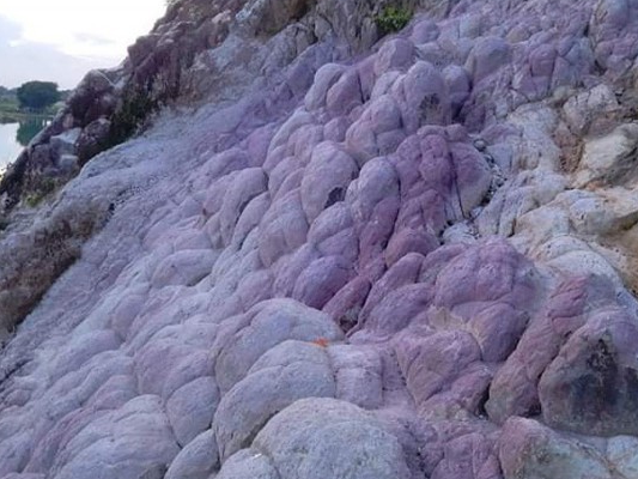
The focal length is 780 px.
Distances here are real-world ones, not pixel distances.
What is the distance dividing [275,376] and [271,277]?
2339 millimetres

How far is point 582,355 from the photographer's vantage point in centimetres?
502

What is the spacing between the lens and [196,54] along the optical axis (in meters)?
15.3

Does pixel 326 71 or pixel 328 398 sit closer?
pixel 328 398

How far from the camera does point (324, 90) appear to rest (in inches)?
421

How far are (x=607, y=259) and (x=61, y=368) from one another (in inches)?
254

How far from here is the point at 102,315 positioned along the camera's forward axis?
10.1 metres

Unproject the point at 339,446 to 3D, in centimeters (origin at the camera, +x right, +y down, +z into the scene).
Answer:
(13, 129, 498)

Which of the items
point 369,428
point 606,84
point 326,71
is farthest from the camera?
point 326,71

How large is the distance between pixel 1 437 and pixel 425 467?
6.10m

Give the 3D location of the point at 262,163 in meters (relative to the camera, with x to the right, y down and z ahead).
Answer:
(-0.78, -1.06, 10.81)

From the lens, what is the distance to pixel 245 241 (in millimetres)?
9287

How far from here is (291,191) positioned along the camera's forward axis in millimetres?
9211

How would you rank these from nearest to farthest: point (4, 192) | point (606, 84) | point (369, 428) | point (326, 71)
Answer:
point (369, 428) < point (606, 84) < point (326, 71) < point (4, 192)

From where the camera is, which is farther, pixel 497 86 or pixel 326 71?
pixel 326 71

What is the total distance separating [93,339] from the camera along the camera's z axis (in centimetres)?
956

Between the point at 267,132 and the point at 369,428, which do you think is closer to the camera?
the point at 369,428

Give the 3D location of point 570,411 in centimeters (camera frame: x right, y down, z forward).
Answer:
(158, 107, 496)

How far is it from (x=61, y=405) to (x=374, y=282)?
3701 mm

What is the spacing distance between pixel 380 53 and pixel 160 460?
6.07 meters

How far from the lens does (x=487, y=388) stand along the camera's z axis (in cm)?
543

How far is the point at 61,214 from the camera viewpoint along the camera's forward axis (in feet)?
43.0

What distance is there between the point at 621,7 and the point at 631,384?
558cm
